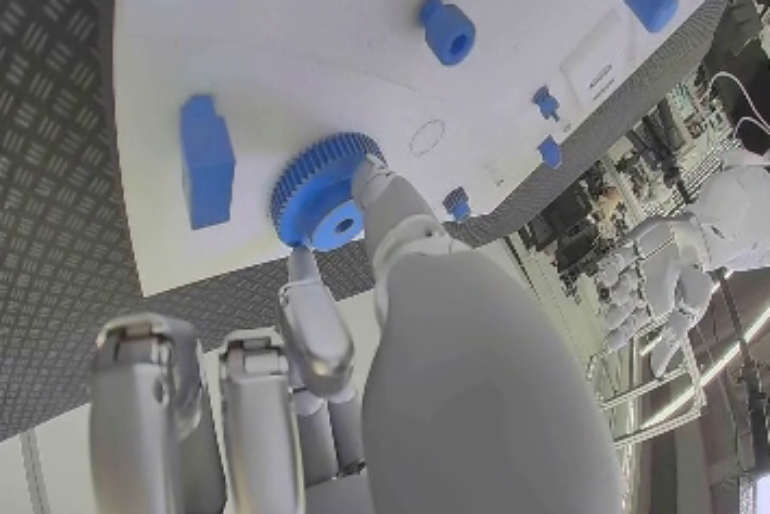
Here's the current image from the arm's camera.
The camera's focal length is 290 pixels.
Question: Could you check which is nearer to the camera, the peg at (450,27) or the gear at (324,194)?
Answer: The peg.

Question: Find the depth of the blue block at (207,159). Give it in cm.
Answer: 6.5 centimetres.

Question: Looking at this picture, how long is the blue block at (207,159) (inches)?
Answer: 1.3 inches.

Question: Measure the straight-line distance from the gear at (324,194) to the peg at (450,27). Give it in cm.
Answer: 7.8 centimetres.

